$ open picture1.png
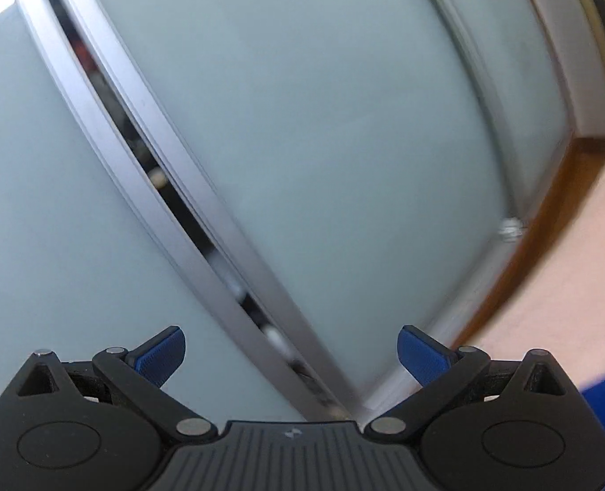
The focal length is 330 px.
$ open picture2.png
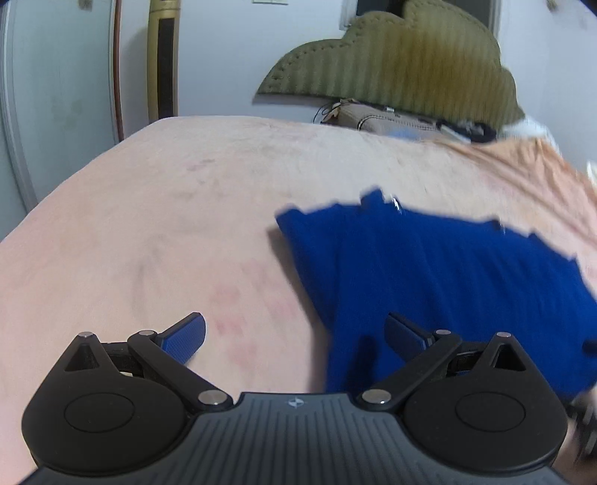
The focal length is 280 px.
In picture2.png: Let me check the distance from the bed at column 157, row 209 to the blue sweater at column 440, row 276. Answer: About 11.7 inches.
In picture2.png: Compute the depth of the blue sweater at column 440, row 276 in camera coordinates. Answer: Looks like 9.2 inches.
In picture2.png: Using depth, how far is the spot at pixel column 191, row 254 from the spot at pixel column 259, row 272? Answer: Close to 2.5 inches.
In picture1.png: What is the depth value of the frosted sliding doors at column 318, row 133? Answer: Its depth is about 19.2 inches.
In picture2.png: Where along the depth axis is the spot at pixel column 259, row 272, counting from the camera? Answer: Approximately 8.9 inches.
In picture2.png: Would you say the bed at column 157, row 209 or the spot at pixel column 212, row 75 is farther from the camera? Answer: The spot at pixel column 212, row 75 sits farther back.
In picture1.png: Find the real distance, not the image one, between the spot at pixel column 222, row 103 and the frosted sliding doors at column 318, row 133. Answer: About 6.0 inches.
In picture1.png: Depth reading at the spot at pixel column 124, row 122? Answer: Estimated at 12.7 inches.
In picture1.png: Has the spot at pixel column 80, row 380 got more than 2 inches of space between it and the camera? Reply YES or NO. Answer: YES
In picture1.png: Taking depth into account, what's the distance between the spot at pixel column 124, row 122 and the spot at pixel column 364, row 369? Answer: It comes to 22.1 inches.
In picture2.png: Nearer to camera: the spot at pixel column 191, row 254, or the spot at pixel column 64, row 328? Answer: Closer: the spot at pixel column 64, row 328
